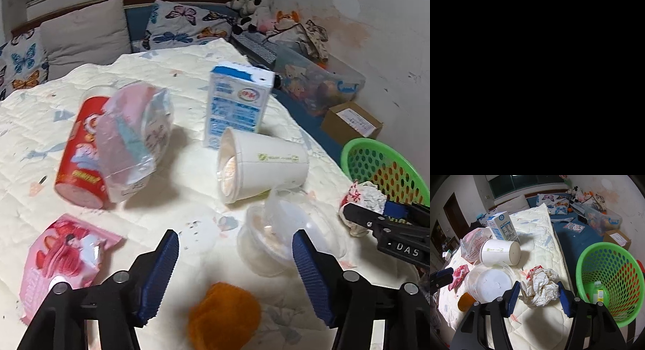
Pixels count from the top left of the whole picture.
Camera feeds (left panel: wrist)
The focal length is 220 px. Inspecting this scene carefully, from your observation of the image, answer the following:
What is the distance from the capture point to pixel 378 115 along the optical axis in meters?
0.830

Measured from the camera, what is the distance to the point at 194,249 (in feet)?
0.639

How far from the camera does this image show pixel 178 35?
1.232m

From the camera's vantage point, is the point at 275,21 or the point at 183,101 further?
the point at 275,21

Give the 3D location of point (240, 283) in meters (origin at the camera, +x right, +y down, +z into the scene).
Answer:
(0.021, 0.095, 0.176)

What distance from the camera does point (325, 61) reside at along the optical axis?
992 millimetres

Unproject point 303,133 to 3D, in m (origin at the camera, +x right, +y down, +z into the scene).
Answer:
(0.136, -0.065, 0.322)

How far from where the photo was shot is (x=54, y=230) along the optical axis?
0.534ft

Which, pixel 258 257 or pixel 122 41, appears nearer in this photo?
pixel 258 257

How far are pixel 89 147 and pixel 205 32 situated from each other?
1.431 meters

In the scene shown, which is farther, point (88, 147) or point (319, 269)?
point (88, 147)

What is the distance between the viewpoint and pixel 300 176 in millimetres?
219

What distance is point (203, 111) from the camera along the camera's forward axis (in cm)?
33.7

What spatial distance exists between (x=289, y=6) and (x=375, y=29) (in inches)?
26.60

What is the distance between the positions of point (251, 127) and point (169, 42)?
4.322 feet

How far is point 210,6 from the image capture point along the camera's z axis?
4.274 feet

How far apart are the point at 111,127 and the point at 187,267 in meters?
0.131
